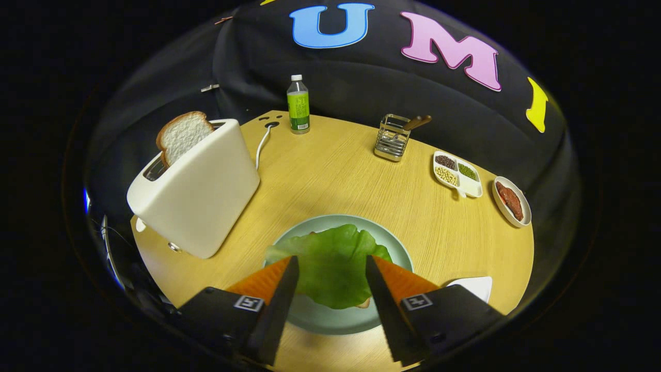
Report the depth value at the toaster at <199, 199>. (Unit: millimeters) About 164 mm from the camera.
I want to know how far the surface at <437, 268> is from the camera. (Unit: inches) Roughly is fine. I'd estimate 8 in.
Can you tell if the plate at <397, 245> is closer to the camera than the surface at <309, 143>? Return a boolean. True
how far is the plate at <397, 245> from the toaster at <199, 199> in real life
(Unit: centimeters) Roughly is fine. They're about 28 cm apart.
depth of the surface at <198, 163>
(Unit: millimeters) Somewhere near 152 mm.
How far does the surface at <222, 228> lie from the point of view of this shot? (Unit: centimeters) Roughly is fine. 22 cm or so.
